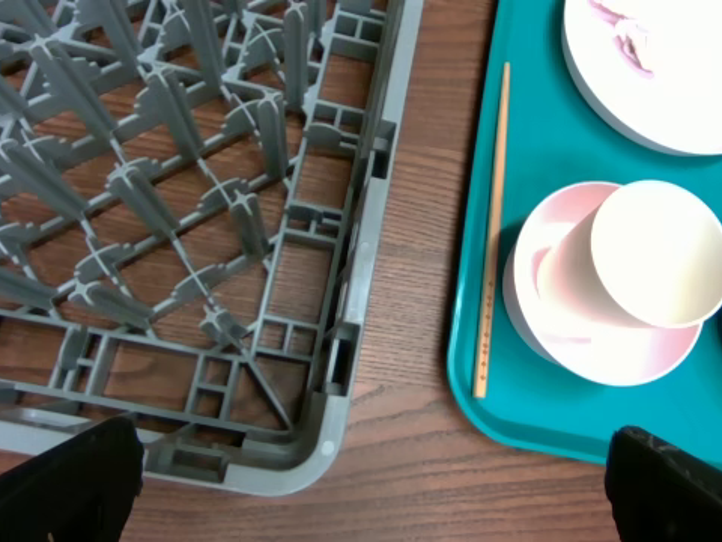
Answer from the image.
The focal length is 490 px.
Report the depth value at the surface at (435, 124). Measure in cm. A rough figure will do. Just the number. Answer: 34
From this vantage point, how far off is the surface at (325, 190) (cm)? A rough figure will do. Just the number. Answer: 31
In this picture, how far from the camera is the surface at (549, 511) (cm)? A rough figure will do. Just the number. Answer: 29
Which one is deeper in the image, the surface at (95, 514) or the surface at (167, 425)? Answer: surface at (167, 425)
depth of the surface at (232, 520)
Measure in cm. A rough figure will do. Just the number. Answer: 27
